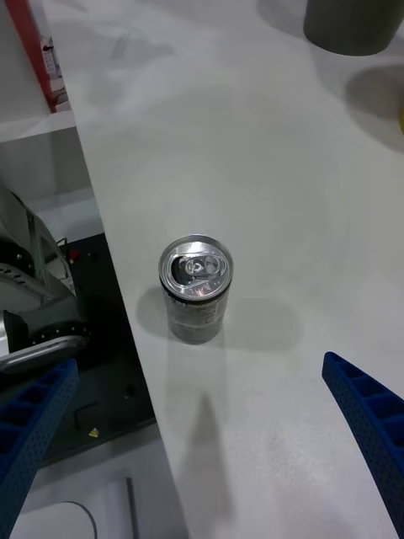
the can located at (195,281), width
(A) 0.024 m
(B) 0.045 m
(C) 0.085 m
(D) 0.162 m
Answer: B
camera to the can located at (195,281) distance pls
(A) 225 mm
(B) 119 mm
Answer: A
